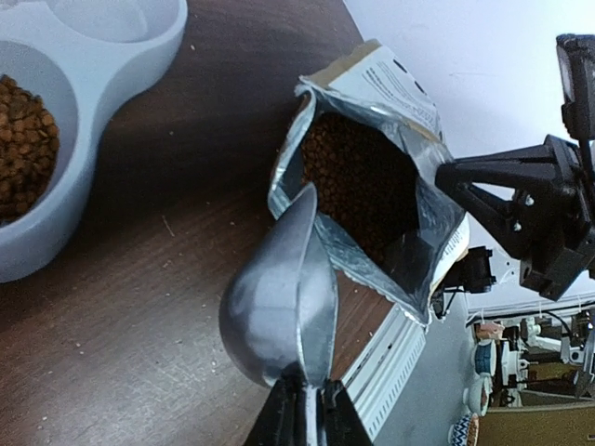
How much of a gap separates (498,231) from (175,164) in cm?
25.3

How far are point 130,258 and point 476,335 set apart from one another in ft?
3.185

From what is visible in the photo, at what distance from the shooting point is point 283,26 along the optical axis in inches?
16.09

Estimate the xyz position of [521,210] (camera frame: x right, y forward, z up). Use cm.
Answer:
(13.3, 16.2, 1.4)

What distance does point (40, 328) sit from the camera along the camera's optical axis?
0.144 m

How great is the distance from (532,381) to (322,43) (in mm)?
3761

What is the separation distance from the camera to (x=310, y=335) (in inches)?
4.78

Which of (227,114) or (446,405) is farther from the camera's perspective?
(446,405)

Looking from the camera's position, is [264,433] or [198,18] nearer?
[264,433]

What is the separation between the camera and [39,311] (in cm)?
14.7

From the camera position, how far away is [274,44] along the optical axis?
1.256ft

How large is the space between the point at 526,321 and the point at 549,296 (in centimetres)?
121.4

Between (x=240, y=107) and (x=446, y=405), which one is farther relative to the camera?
(x=446, y=405)

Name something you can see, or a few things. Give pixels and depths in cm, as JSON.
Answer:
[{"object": "white slotted rail", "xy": [400, 344], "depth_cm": 46.6}, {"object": "metal scoop", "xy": [279, 297], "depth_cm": 9.3}]

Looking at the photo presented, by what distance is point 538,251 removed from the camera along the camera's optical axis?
15.6cm

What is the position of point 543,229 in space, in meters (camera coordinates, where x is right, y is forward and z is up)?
(0.143, 0.152, 0.002)

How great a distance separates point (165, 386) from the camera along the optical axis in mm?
200

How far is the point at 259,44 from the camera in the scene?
0.359 meters
